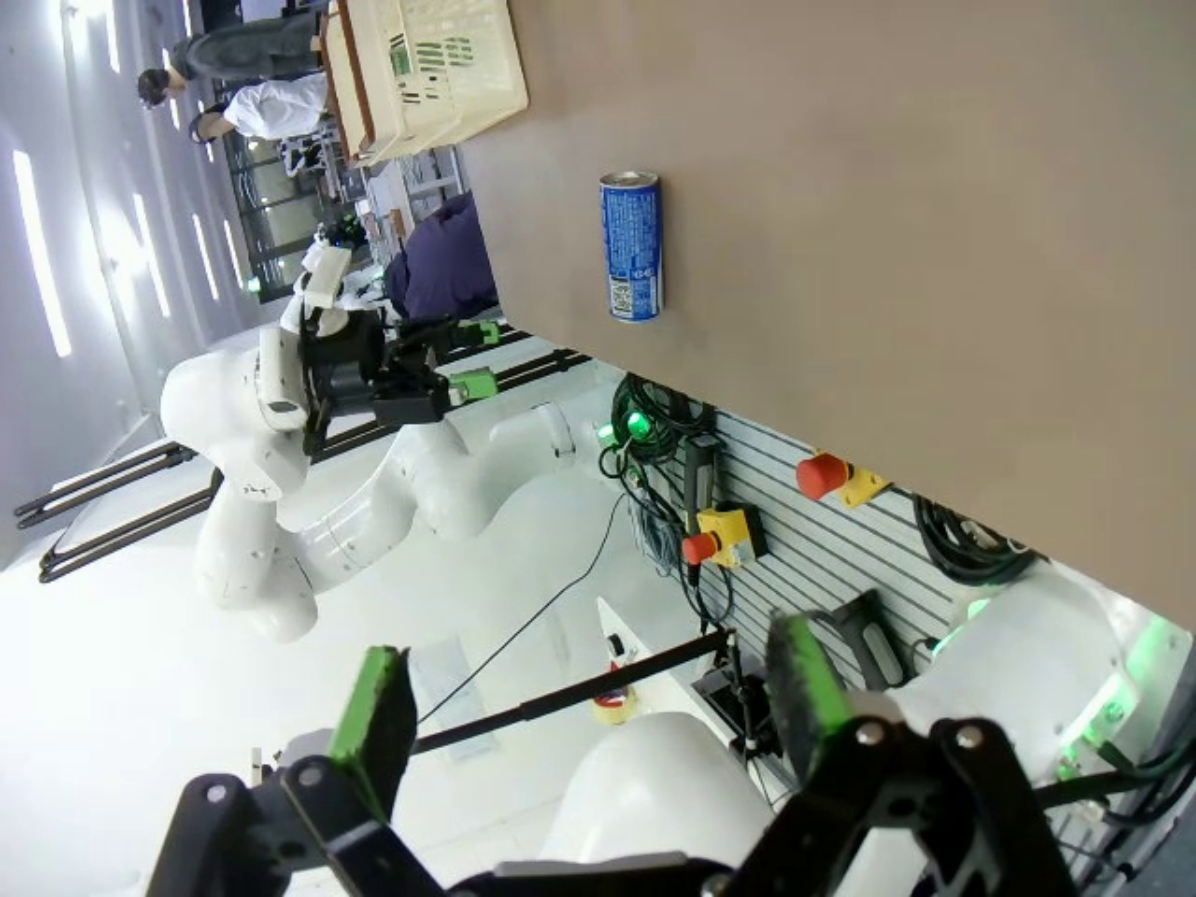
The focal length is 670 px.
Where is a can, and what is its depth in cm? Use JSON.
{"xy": [632, 225], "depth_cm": 56.5}
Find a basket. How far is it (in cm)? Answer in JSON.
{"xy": [425, 73], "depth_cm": 68.8}
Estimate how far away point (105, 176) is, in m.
3.364
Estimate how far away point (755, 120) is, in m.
0.419
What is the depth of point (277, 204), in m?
7.050
